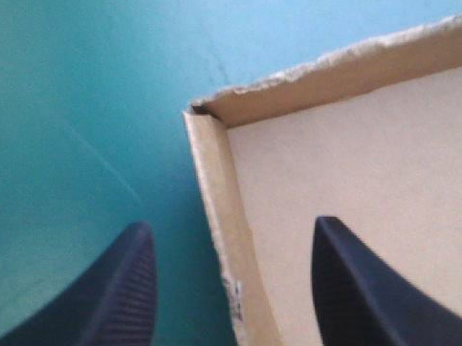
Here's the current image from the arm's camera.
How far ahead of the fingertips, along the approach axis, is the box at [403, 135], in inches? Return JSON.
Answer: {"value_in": 5.7}
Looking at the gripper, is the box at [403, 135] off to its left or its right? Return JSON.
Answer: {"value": "right"}
